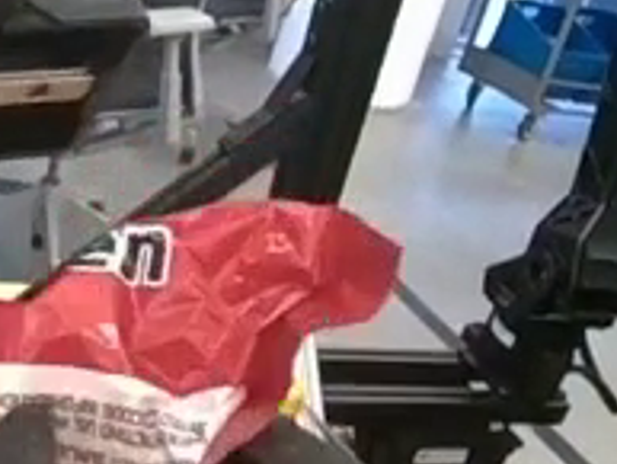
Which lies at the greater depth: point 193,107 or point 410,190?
Point 410,190
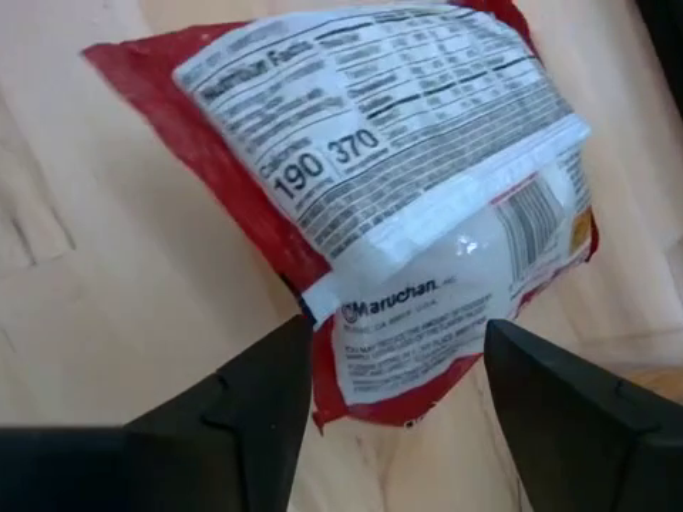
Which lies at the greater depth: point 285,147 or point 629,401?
Point 285,147
